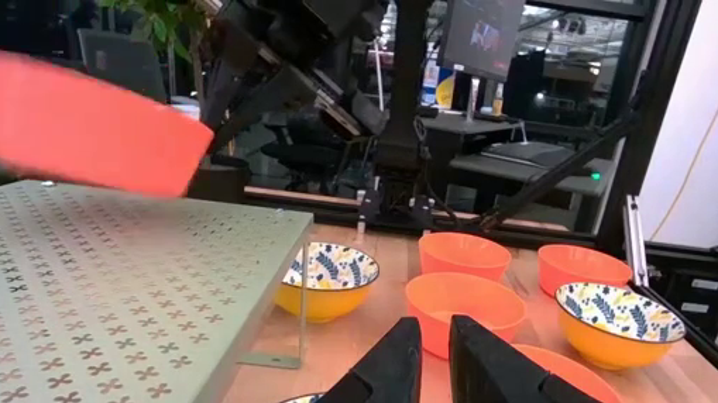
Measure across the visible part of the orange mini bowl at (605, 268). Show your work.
True size ~ 12.1 cm
Edges: (539, 271), (629, 271)
Size in pixels = 629 - 539 = 90 px
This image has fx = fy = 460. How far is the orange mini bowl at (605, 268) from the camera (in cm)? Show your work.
Distance from the camera = focal length * true size / size in pixels = 460 * 12.1 / 90 = 61.8 cm
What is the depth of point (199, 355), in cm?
16.7
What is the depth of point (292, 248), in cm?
27.4
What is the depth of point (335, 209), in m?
0.804
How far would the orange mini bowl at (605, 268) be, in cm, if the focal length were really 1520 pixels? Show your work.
Distance from the camera = focal length * true size / size in pixels = 1520 * 12.1 / 90 = 204.4 cm
